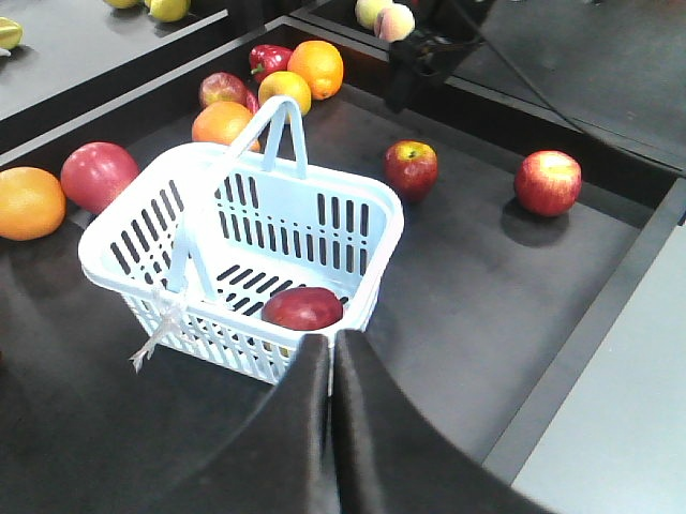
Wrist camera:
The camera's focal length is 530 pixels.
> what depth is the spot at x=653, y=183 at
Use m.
0.662 m.
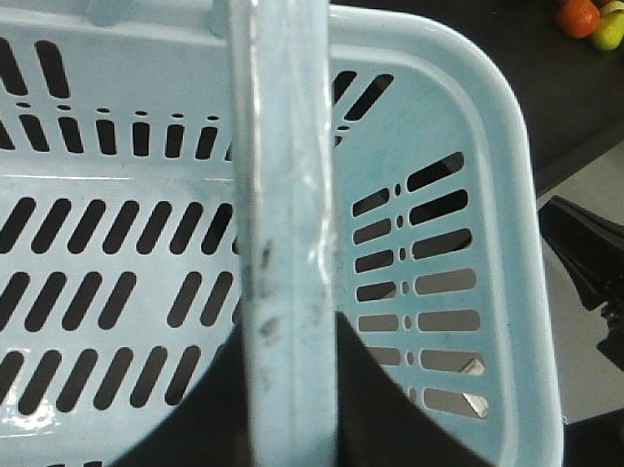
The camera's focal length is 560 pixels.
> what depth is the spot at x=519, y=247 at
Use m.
0.216 m.
